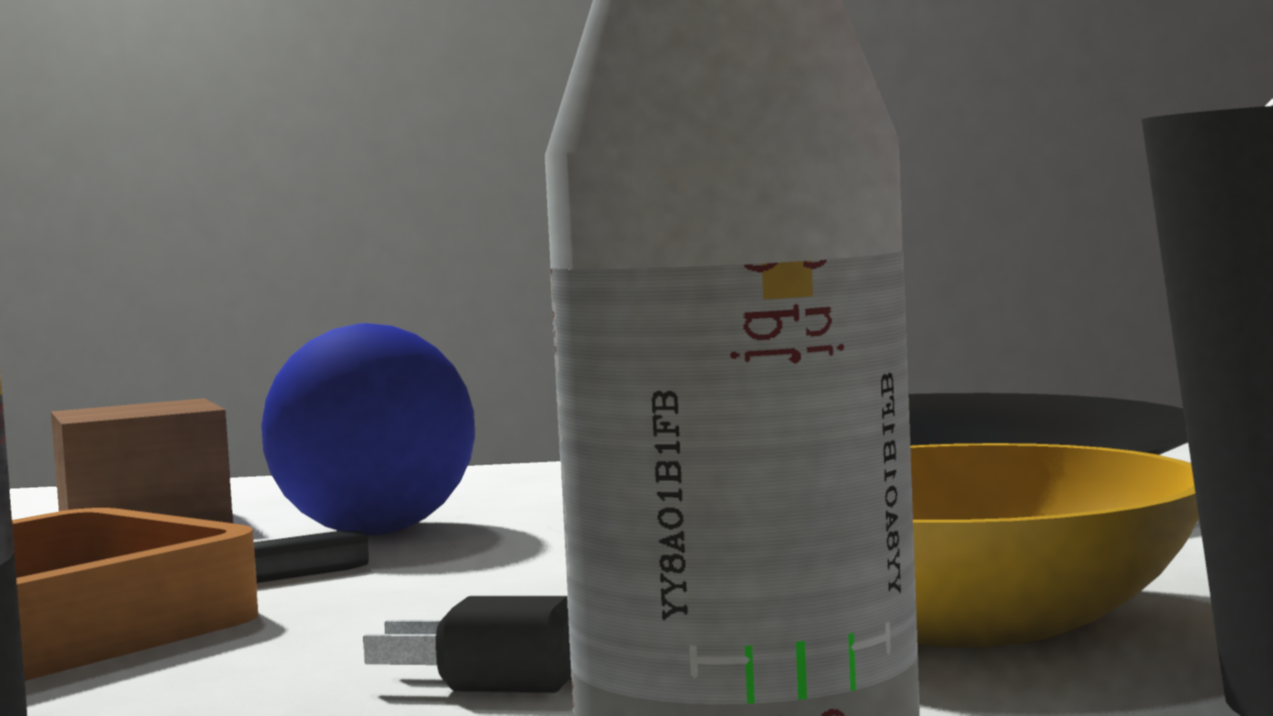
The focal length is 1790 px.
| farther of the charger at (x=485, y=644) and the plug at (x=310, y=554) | the plug |
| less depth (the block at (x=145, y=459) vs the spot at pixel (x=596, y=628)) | the spot at pixel (x=596, y=628) |
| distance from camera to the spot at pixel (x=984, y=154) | 353.3 centimetres |
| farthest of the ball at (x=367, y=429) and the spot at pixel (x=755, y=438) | the ball at (x=367, y=429) |
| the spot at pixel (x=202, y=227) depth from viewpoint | 323.5 centimetres |
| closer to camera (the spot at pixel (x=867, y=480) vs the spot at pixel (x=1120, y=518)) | the spot at pixel (x=867, y=480) |
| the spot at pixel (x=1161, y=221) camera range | 33.2 centimetres |
